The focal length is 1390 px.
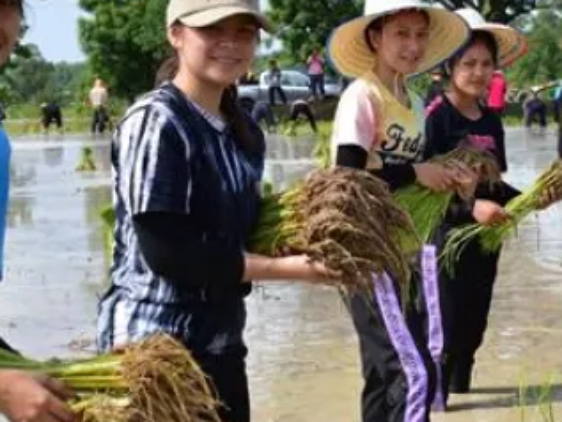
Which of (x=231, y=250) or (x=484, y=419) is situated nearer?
(x=231, y=250)

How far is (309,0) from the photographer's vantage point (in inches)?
1438

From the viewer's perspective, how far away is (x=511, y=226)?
5468 millimetres

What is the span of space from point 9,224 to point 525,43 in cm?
779

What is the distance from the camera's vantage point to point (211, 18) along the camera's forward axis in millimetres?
3012

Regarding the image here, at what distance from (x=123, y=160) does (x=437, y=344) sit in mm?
2252

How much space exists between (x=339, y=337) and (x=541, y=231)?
179 inches

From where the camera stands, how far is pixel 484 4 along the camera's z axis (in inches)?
1404

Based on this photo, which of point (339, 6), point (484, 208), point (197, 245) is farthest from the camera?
point (339, 6)

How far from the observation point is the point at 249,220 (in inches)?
125

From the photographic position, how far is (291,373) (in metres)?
6.57

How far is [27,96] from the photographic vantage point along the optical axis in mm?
79552

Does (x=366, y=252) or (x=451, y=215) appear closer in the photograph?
(x=366, y=252)

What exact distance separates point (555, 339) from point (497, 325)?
19.6 inches

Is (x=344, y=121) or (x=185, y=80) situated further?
(x=344, y=121)

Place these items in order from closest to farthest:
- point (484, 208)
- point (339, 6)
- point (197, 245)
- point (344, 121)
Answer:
point (197, 245) < point (344, 121) < point (484, 208) < point (339, 6)

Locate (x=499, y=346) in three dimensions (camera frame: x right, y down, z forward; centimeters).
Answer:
(111, 69, 706)

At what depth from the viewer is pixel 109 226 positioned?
792 cm

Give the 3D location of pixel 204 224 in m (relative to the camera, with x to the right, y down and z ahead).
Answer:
(-0.17, 0.03, 3.02)

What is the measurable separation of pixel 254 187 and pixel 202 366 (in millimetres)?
438

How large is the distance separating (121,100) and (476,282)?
135ft

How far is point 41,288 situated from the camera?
9.18 metres

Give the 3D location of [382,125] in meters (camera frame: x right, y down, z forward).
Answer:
(0.33, -0.28, 4.58)
